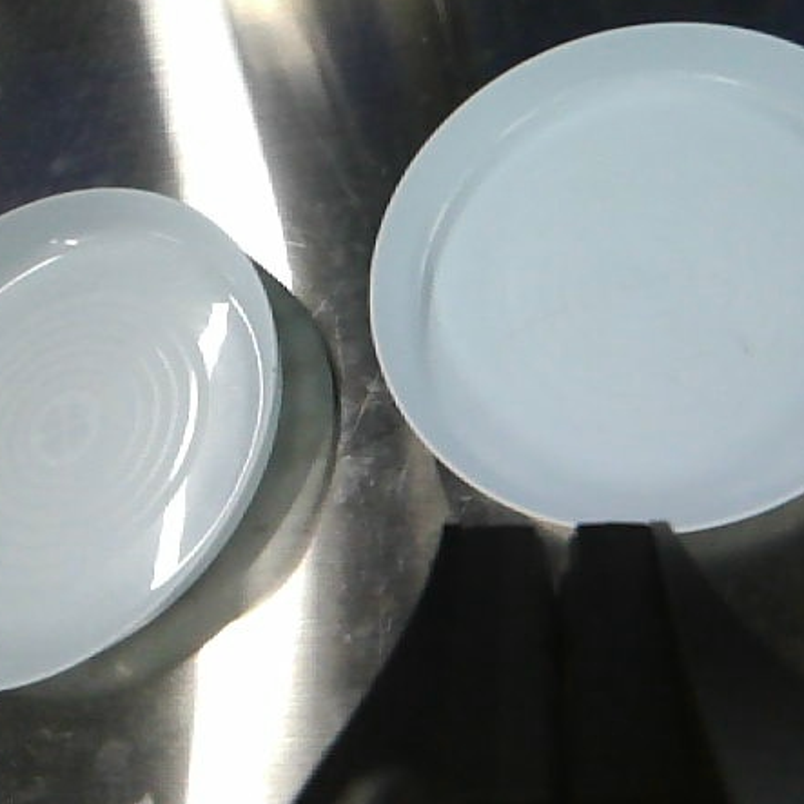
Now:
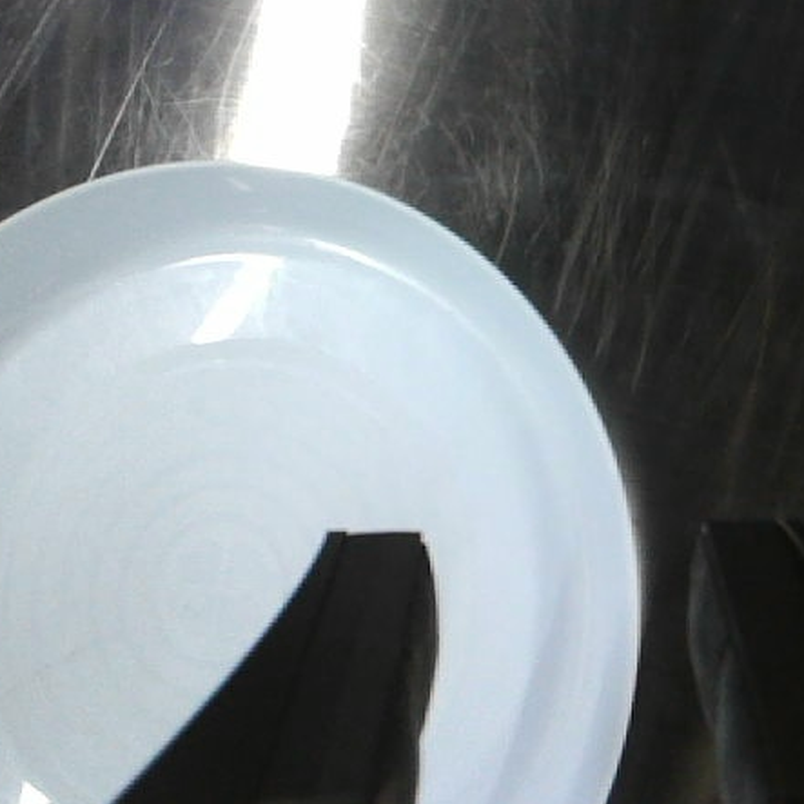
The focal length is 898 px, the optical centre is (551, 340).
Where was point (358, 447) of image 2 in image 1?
[123, 341]
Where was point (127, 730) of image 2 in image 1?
[9, 537]
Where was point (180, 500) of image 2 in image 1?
[24, 405]
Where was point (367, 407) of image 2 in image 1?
[125, 319]
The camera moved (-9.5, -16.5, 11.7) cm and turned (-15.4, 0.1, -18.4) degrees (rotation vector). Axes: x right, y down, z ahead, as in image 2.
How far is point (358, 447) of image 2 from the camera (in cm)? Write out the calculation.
Match in image 1: (123, 341)
Lens distortion: small
Without the rotation = (123, 341) rotated by (15.4, -0.1, 18.4) degrees = (159, -49)
Shift in y = -49 - 447 = -496 px
Pixels from centre = -49 - 340 = -389 px
Depth = (focal length * move down - pixels from centre * move ahead) / shift = (898 * (-16.5) - (-389) * 11.7) / (-496) = (-14817 - (-4551.3)) / (-496) = -10265.7 / (-496) = 20.7 cm
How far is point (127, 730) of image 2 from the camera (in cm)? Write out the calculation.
Match in image 1: (9, 537)
Lens distortion: small
Without the rotation = (9, 537) rotated by (15.4, -0.1, 18.4) degrees = (9, 115)
Shift in y = 115 - 730 = -615 px
Pixels from centre = 115 - 340 = -225 px
Depth = (focal length * move down - pixels from centre * move ahead) / shift = (898 * (-16.5) - (-225) * 11.7) / (-615) = (-14817 - (-2632.5)) / (-615) = -12184.5 / (-615) = 19.8 cm
